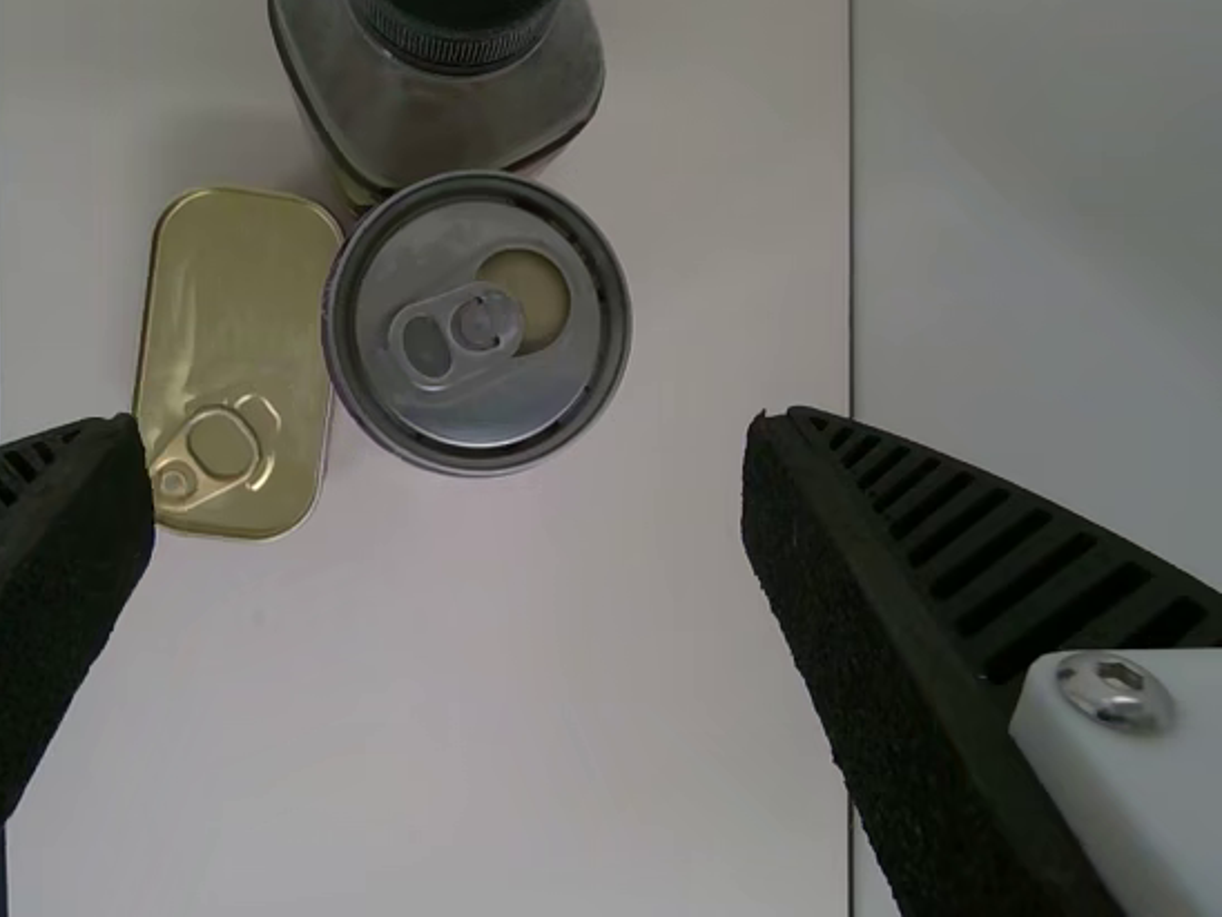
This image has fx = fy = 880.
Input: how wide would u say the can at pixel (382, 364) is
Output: 55 mm.
